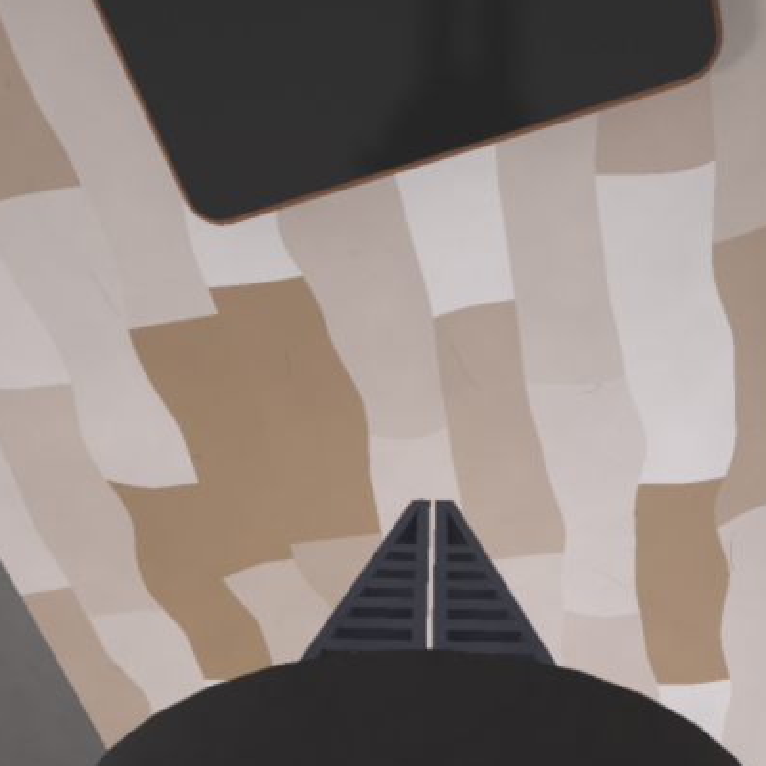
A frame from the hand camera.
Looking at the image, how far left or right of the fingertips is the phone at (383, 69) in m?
left by 0.014 meters

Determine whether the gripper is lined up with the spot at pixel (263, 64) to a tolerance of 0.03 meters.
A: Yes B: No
B

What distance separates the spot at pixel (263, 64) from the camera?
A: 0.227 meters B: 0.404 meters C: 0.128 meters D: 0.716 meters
A

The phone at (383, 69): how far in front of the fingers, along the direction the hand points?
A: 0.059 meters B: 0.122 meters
B

